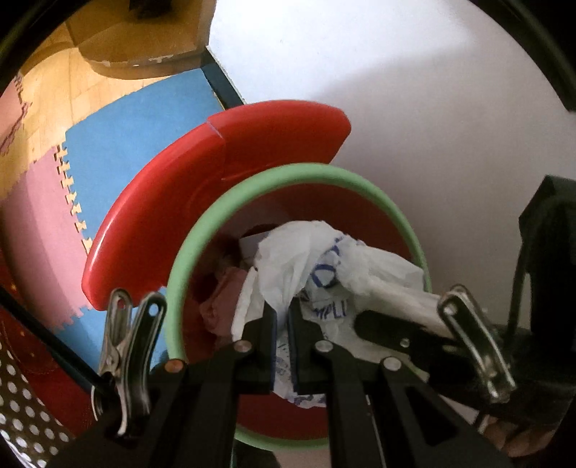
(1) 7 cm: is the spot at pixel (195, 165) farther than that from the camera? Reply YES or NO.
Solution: YES
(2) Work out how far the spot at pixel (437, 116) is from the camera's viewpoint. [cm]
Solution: 17.1 cm
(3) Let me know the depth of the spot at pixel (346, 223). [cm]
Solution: 22.1 cm
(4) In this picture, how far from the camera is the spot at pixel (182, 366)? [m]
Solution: 0.066 m
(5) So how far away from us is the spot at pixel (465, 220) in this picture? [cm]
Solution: 20.6 cm
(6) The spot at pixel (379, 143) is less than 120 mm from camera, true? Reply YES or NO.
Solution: NO
